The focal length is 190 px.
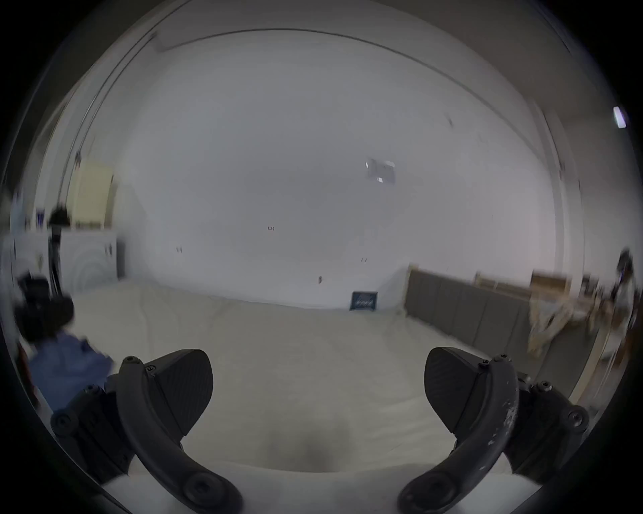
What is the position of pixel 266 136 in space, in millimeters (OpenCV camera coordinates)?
(-372, -815, 1072)

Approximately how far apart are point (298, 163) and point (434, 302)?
44.86 inches

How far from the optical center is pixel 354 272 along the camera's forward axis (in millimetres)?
1210

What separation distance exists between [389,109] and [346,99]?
0.357 meters

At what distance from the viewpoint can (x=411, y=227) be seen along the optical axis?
1.243 meters

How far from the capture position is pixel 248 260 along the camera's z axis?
3.665 ft

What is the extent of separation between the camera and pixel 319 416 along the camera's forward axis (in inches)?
13.32

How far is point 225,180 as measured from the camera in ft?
3.491

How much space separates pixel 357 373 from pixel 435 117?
6.568 feet

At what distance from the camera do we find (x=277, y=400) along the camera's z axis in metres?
0.373

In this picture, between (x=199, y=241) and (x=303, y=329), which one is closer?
(x=303, y=329)

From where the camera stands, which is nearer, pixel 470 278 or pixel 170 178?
pixel 170 178

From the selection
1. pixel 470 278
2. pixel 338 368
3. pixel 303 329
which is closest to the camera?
pixel 338 368

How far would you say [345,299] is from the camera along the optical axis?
1.213m

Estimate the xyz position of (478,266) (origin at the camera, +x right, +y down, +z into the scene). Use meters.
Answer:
(1.437, 0.079, 1.361)

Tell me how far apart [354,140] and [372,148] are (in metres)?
0.139

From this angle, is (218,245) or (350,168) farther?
(350,168)

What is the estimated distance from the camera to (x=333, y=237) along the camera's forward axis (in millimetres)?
1178

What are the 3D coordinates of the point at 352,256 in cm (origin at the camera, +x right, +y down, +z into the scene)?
(19.5, -0.9, 120.2)

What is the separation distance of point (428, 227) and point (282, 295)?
45.06 inches

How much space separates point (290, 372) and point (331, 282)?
2.444 feet

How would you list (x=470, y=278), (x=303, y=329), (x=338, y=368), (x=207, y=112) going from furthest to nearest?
1. (x=470, y=278)
2. (x=207, y=112)
3. (x=303, y=329)
4. (x=338, y=368)

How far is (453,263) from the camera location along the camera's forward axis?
1316 mm
